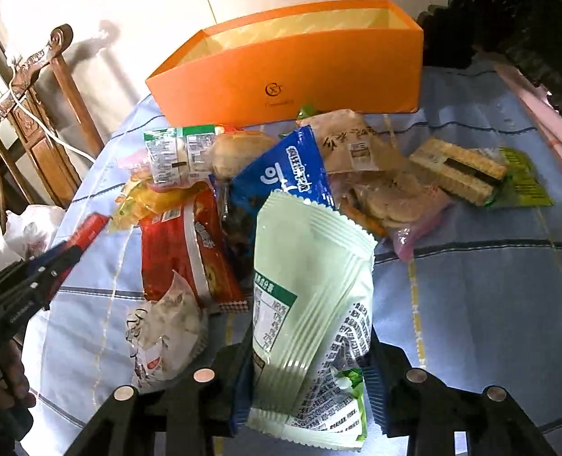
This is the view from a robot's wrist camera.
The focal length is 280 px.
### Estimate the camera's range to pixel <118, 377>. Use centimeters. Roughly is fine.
~21 cm.

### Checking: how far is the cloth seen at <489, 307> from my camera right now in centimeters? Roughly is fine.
~16 cm.

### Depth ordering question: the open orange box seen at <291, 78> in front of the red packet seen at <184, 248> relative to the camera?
No.

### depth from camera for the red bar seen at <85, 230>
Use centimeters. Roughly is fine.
~23 cm.

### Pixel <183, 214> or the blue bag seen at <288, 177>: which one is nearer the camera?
The blue bag seen at <288, 177>.

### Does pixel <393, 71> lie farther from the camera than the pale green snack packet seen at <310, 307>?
Yes.

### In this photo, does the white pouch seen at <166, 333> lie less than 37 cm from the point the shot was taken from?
Yes.

